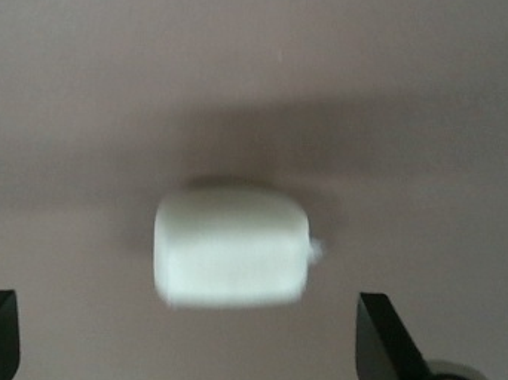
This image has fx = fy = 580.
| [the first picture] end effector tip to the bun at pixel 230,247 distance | 6.0 centimeters. |
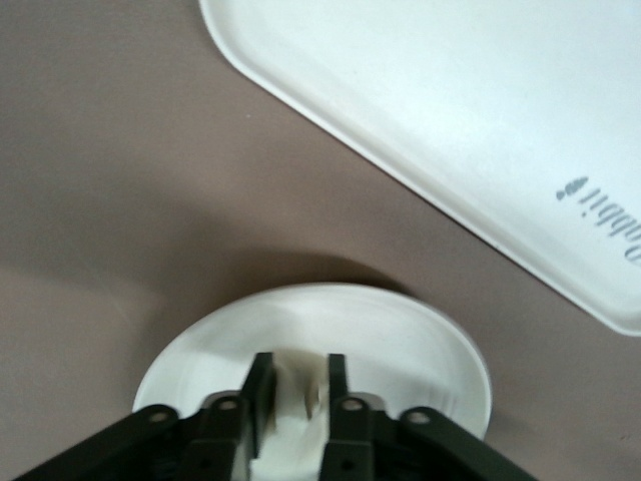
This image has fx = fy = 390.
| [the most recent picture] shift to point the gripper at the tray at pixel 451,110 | Right: 6.5 centimeters and up: 11.9 centimeters. |
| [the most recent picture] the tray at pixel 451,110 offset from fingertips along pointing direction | 1.4 centimeters. |
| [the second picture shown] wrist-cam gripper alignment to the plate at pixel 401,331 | Right: 4.7 centimeters and up: 1.9 centimeters. |
